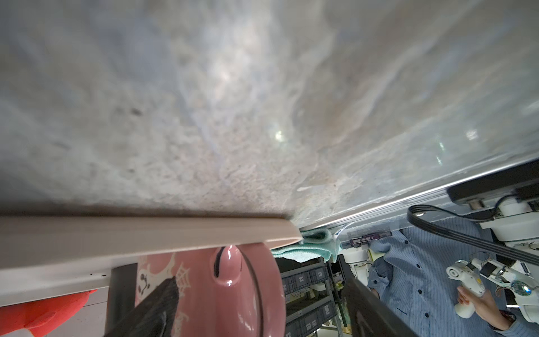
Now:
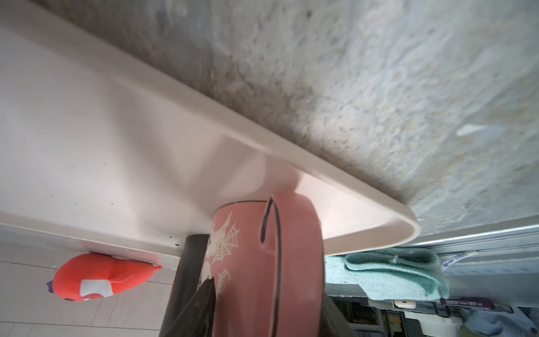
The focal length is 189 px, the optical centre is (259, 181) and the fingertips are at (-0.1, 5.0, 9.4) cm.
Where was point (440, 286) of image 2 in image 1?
[332, 254]
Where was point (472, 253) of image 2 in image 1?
[351, 223]
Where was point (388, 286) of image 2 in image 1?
[305, 255]
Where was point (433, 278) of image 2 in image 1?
[327, 249]
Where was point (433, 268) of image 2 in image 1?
[327, 241]
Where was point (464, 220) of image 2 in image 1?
[335, 212]
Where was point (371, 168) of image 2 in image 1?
[253, 210]
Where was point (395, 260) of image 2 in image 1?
[302, 242]
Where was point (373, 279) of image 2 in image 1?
[293, 255]
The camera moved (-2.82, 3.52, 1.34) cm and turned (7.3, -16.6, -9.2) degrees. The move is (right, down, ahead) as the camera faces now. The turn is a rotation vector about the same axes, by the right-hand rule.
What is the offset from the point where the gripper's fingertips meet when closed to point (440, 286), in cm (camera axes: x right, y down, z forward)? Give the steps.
Same point in image 1: (332, 254)
Lens distortion: small
With the camera's turn undone = (332, 254) rotated by (-7.3, 16.6, 9.2) degrees = (394, 318)
Parallax in x = 394 - 440 = -46 px
Pixels from centre = 394 - 259 = 135 px
Depth = (focal length * move right - pixels from centre * move ahead) / parallax = (189 * (-2.82) - 135 * 1.34) / (-46) = (-532.98 - 180.9) / (-46) = -713.88 / (-46) = 15.5 cm
Right of the camera: about 14.9 cm
Down from the camera: about 8.0 cm
Offset = (right, down, depth) - fingertips = (14.9, 8.0, 15.5) - (-0.1, 5.0, 9.4) = (15.0, 3.0, 6.1) cm
Between the fingers? no
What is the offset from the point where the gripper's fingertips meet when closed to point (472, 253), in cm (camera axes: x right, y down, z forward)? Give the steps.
Same point in image 1: (351, 223)
Lens distortion: small
With the camera's turn undone = (351, 223) rotated by (-7.3, 16.6, 9.2) degrees = (426, 285)
Parallax in x = 426 - 472 = -46 px
Pixels from centre = 426 - 259 = 167 px
Depth = (focal length * move right - pixels from centre * move ahead) / parallax = (189 * (-2.82) - 167 * 1.34) / (-46) = (-532.98 - 223.78) / (-46) = -756.76 / (-46) = 16.5 cm
Right of the camera: about 18.7 cm
Down from the camera: about 5.8 cm
Offset = (right, down, depth) - fingertips = (18.7, 5.8, 16.5) - (-0.1, 5.0, 9.4) = (18.8, 0.8, 7.1) cm
Between the fingers? no
